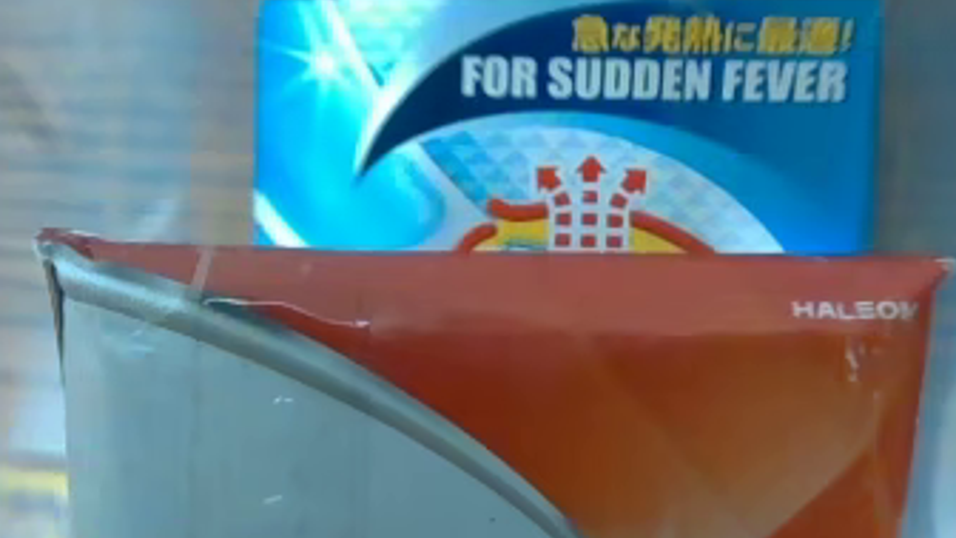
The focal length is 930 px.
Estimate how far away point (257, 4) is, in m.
0.19
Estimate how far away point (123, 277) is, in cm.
6.5
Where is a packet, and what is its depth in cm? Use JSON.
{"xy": [493, 491], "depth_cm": 6.3}
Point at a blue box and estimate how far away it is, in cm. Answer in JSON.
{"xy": [624, 123], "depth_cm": 15.5}
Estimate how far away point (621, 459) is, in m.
0.06
